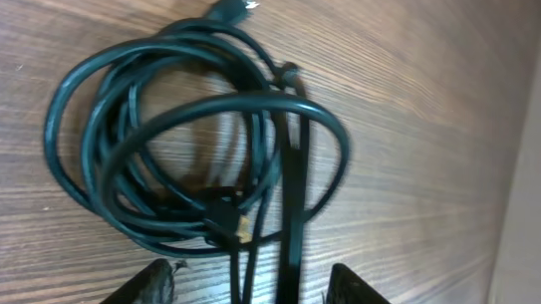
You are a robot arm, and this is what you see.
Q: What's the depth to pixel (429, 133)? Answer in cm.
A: From the viewpoint of this photo, pixel (429, 133) is 40.8 centimetres away.
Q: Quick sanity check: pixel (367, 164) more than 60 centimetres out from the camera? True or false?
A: False
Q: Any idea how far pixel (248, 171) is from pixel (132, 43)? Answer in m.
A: Pixel (248, 171) and pixel (132, 43) are 0.103 metres apart.
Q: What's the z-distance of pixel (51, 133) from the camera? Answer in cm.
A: From the viewpoint of this photo, pixel (51, 133) is 13.1 centimetres away.
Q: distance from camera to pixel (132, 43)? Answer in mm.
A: The z-distance from the camera to pixel (132, 43) is 134 millimetres.
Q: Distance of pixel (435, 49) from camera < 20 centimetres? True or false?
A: False
